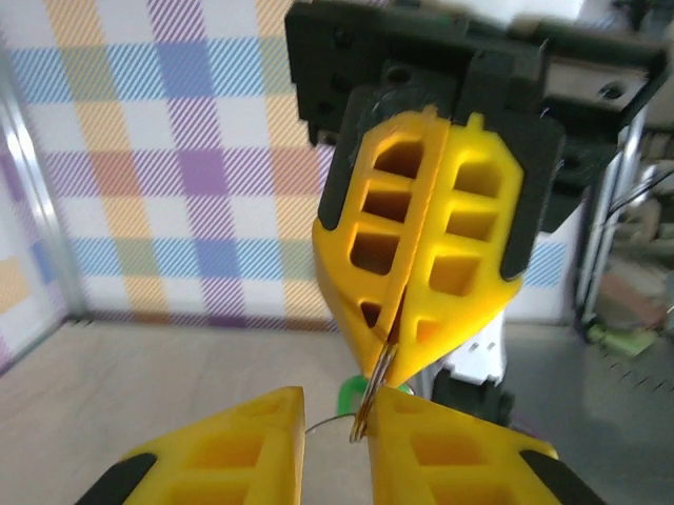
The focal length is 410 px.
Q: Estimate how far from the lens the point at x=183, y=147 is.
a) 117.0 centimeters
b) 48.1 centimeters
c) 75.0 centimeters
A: c)
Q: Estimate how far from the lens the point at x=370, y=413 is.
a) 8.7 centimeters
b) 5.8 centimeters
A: a)
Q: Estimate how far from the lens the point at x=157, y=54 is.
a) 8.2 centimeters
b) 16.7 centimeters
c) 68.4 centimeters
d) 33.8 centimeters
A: c)
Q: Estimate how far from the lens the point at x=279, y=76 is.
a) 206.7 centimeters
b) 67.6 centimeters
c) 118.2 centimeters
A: b)
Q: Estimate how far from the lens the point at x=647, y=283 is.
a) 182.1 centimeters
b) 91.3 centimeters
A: b)
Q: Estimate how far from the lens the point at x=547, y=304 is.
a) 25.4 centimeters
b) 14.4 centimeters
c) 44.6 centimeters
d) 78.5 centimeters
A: d)
